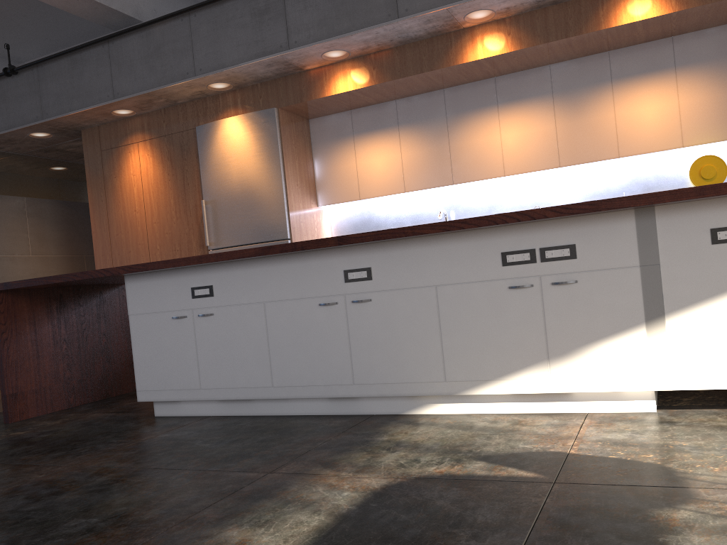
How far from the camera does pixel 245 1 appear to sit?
5.43 meters

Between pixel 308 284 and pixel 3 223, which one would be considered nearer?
pixel 308 284

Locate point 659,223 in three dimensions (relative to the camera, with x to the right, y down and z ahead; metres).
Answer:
(1.17, -0.27, 2.72)

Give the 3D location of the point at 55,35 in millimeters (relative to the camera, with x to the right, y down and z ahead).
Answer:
(-3920, -2935, 7345)

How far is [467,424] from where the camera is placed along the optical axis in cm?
295

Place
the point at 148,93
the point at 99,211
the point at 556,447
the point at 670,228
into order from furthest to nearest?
the point at 99,211 > the point at 148,93 > the point at 670,228 > the point at 556,447

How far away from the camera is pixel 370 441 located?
2.81 metres

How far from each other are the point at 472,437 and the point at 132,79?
505 cm

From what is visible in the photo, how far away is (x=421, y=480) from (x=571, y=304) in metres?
1.16

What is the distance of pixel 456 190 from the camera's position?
19.9 ft

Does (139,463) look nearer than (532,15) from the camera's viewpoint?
Yes

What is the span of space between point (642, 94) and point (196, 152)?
4.19 m

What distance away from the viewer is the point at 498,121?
5.64 m

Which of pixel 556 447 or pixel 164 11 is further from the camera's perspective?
pixel 164 11

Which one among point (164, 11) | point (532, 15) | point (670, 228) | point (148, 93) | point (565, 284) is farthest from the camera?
point (164, 11)

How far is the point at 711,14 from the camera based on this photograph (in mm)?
4670

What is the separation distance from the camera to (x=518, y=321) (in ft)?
9.78

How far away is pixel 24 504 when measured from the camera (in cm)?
238

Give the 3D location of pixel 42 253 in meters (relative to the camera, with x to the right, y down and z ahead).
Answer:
(-4.21, -0.39, 7.61)

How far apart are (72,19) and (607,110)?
5.83 metres

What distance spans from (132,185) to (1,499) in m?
4.78

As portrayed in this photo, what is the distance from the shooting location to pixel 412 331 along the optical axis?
320 cm

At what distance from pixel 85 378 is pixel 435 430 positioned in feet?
10.7
